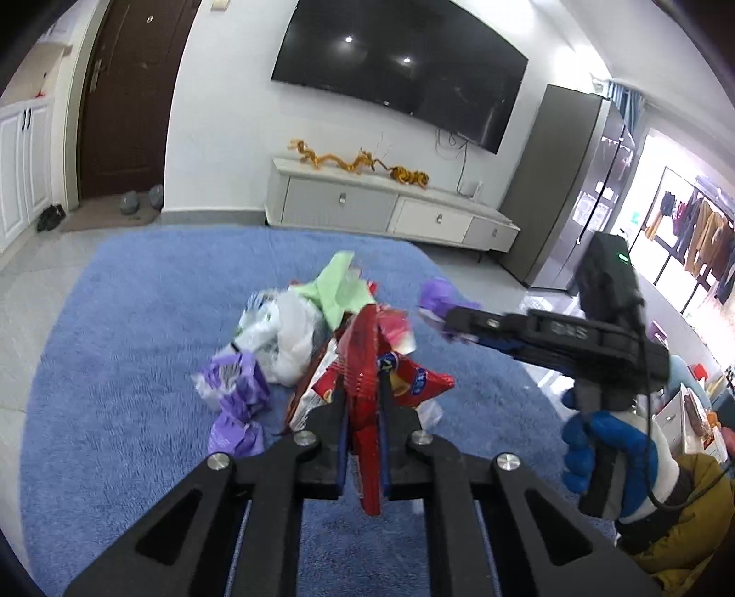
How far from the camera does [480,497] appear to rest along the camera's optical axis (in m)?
0.065

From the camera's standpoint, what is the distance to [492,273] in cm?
199.4

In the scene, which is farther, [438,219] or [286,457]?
[438,219]

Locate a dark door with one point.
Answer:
[124, 97]

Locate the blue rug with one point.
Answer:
(115, 368)

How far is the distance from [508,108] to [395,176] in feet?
3.521

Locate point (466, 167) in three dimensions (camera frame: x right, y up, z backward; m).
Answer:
(0.752, 1.038, -1.761)

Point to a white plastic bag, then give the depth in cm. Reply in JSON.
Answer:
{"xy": [290, 335], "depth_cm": 21.9}

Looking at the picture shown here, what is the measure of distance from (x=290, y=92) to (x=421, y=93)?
28.81 inches

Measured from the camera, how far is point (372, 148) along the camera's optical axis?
1442mm

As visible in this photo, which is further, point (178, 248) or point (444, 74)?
point (444, 74)

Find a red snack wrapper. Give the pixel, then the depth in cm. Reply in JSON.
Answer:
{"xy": [363, 363], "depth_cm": 11.3}

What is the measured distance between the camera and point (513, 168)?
1907 mm

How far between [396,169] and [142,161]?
1790 mm

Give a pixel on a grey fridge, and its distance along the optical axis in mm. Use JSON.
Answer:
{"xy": [574, 184], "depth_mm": 1471}

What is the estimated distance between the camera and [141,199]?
1411mm

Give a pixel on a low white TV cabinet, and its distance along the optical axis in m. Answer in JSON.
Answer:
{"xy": [391, 207], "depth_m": 1.453}

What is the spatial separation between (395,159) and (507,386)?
1598 millimetres

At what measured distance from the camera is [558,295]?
221.1cm

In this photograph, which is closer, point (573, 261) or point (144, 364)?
point (144, 364)

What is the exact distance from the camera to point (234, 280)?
12.82 inches

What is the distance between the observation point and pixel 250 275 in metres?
0.342

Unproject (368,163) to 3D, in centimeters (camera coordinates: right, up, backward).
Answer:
(2.8, 81.4, -141.1)
